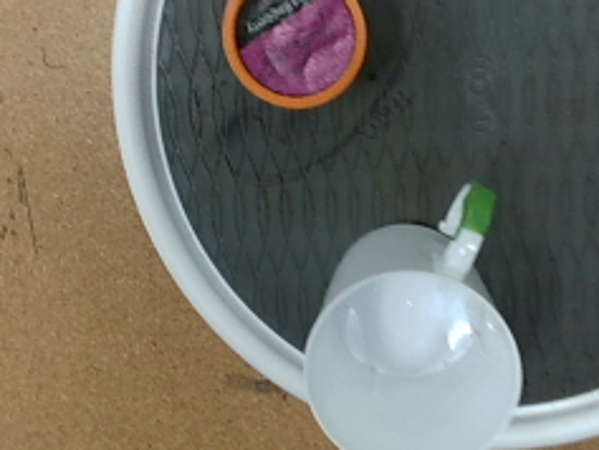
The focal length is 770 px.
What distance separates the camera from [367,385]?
31.5cm

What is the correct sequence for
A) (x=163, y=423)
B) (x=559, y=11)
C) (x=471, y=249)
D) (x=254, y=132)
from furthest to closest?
(x=163, y=423), (x=254, y=132), (x=559, y=11), (x=471, y=249)

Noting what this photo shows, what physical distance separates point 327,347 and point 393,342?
0.180 ft

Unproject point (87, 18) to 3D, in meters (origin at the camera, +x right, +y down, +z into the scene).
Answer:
(-0.135, -0.132, 0.502)

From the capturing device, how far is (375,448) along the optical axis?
276mm

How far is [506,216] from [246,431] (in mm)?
314

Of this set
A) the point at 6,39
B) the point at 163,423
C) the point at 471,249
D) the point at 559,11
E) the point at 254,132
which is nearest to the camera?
the point at 471,249

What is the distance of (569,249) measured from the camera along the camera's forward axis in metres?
0.325

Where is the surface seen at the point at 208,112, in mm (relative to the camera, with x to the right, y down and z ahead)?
(-38, -48, 328)

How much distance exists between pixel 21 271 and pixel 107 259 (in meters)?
0.062

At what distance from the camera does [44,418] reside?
0.587 metres

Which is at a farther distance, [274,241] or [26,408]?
[26,408]

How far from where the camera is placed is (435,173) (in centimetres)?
32.4

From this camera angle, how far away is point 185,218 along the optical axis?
1.120ft

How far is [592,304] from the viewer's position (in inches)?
12.97

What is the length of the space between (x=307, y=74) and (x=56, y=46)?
28.7 centimetres

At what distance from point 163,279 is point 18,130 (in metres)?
0.137

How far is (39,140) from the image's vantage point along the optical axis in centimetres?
52.7

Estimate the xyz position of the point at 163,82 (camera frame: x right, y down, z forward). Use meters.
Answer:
(-0.057, -0.060, 0.327)

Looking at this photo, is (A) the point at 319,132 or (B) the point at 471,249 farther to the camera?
(A) the point at 319,132

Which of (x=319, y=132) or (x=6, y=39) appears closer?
(x=319, y=132)

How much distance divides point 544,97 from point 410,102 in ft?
0.179

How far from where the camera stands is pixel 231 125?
12.95 inches
